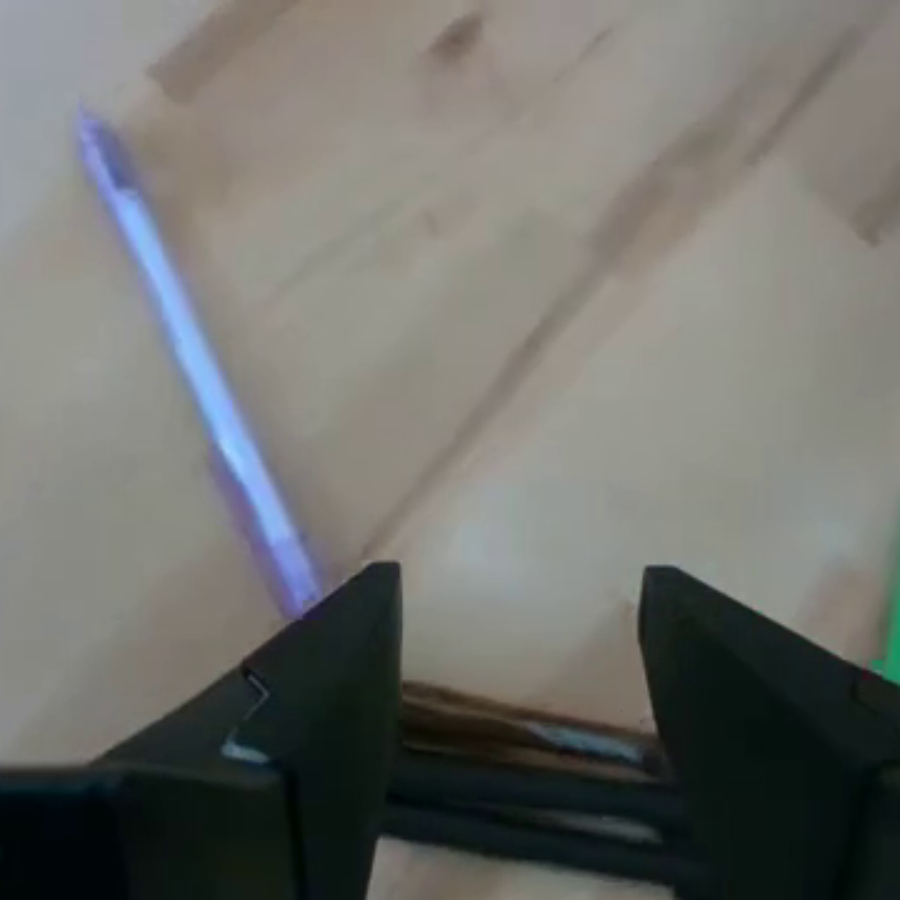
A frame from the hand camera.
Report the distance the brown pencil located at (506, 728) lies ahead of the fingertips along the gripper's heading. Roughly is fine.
Approx. 7 centimeters.
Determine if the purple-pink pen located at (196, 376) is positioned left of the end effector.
Yes.
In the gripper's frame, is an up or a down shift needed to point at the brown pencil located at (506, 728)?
Down.
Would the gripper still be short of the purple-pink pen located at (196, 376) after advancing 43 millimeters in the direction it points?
Yes.
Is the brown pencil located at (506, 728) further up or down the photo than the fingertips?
Down.
